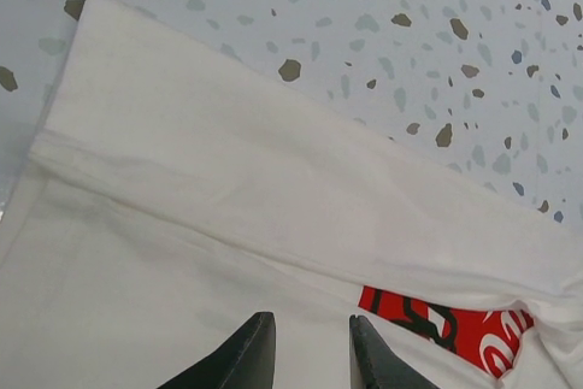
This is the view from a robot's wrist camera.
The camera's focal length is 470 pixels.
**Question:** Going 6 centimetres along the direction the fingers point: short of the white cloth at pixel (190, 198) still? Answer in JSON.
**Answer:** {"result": true}

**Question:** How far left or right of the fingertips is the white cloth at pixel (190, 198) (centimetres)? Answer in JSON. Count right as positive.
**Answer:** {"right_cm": -8.1}

